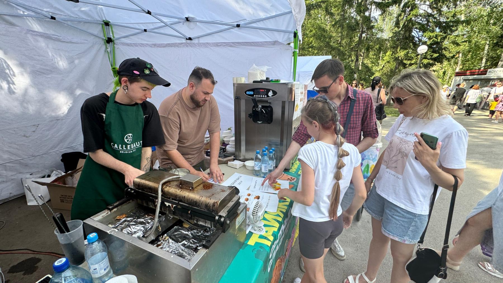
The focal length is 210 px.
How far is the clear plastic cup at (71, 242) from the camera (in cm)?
107.1
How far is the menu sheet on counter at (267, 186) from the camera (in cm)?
183.5
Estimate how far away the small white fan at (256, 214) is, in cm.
132.5
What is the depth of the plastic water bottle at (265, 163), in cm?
200.4
